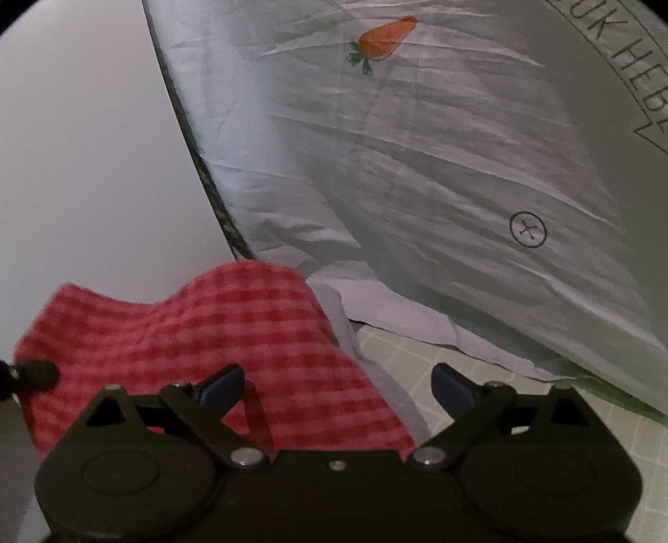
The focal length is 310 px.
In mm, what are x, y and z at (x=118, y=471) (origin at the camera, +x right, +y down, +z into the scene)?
(-43, 35, 41)

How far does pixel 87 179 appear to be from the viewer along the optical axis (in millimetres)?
233

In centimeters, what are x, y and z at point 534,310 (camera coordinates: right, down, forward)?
(15.9, 1.8, 22.1)

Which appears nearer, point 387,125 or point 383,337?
point 387,125

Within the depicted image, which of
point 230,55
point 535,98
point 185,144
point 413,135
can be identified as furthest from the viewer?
point 185,144

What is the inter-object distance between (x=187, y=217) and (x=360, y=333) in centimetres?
23.5

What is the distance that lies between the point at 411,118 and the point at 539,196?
107mm

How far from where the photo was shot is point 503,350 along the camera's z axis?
26.7 cm

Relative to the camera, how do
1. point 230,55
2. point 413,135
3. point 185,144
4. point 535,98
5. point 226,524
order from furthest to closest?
point 185,144, point 230,55, point 413,135, point 535,98, point 226,524

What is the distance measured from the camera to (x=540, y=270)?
0.198 meters

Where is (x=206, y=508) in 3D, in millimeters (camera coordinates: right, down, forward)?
(-22, 36, 38)

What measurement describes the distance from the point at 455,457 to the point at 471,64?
0.694 ft

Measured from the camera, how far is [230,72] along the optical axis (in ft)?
0.841

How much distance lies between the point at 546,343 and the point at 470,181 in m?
0.155

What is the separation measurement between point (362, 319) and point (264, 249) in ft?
0.503

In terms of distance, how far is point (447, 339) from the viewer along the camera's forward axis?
0.292 m

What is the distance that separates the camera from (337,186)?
0.970ft

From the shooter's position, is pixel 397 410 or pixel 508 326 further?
pixel 508 326

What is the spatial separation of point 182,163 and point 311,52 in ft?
0.621

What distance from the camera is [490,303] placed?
0.252 meters

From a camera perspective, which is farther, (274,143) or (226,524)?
(274,143)

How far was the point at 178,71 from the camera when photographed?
257 millimetres

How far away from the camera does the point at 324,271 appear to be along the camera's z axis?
386mm
